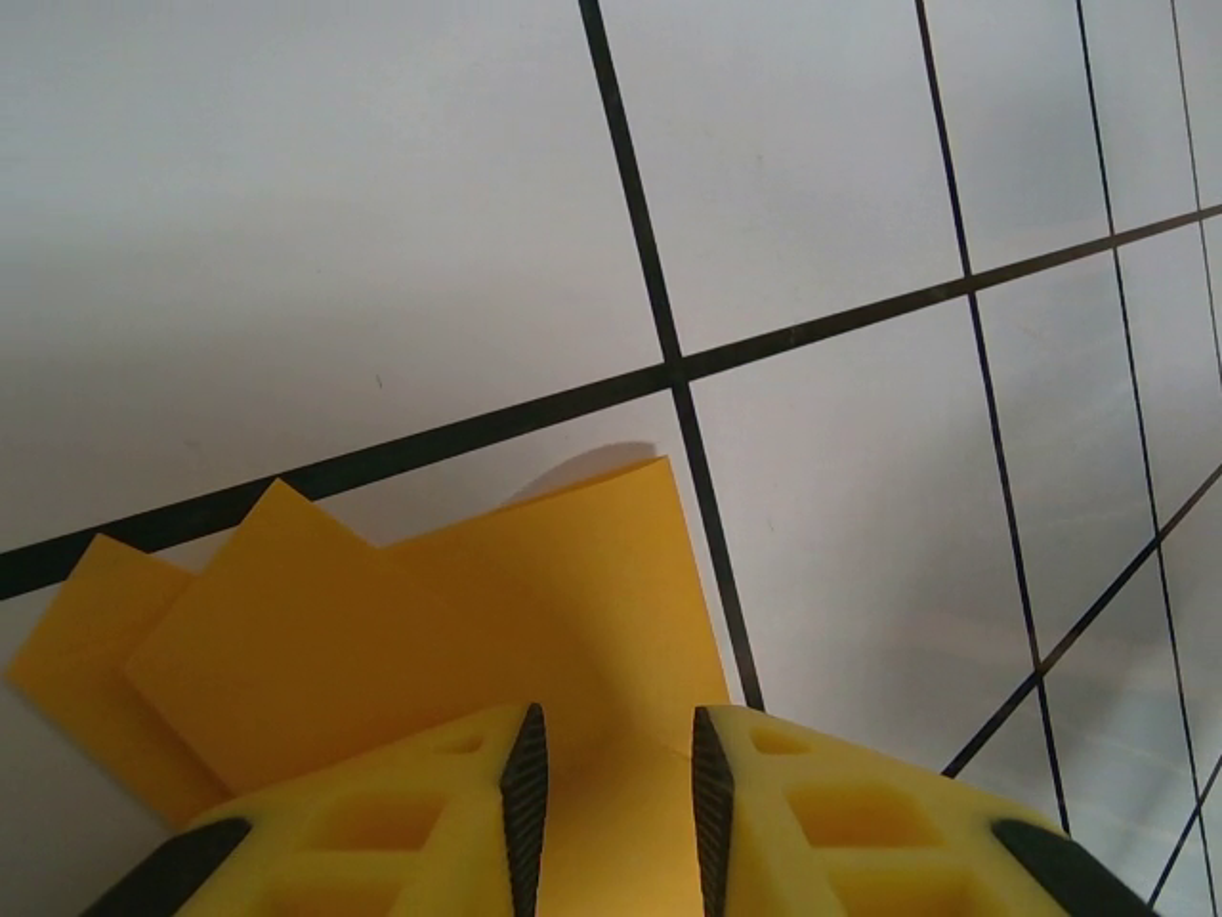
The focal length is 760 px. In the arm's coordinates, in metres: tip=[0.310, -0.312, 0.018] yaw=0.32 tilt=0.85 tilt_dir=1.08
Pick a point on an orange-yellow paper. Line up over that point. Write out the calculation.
Orange-yellow paper: pixel (117, 593)
Spot straight below the gripper: (574, 723)
Gap right in the image: about -0.052 m
Gap up in the image: about 0.020 m
Image right, in the arm's axes = (cos(yaw), sin(yaw)) = (cos(0.32), sin(0.32)) = (0.949, 0.315)
Image up, in the arm's axes = (-sin(yaw), cos(yaw)) = (-0.315, 0.949)
Move = gap right * image right + gap up * image up = -0.052 * (0.949, 0.315) + 0.020 * (-0.315, 0.949) = (-0.056, 0.003) m
Target = tip + move = (0.310, -0.312) + (-0.056, 0.003) = (0.254, -0.309) m
Distance to move = sqrt((-0.056)^2 + 0.003^2) = 0.056 m
Lined up before the move (within 0.02 m)? 0.056 >= 0.02, so no
